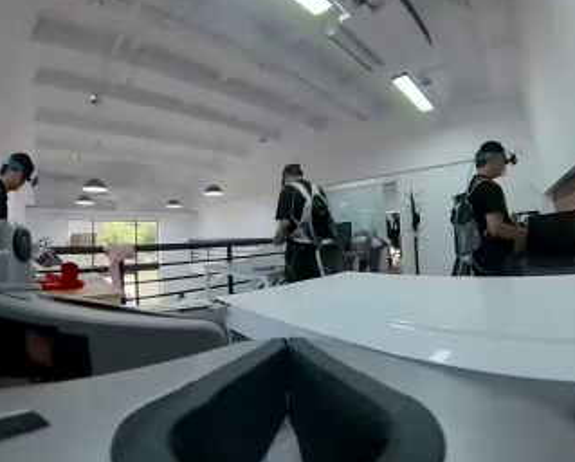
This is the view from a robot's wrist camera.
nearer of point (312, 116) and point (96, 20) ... point (96, 20)
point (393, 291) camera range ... 32 centimeters
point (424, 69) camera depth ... 312 centimeters
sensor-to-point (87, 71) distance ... 317 centimeters
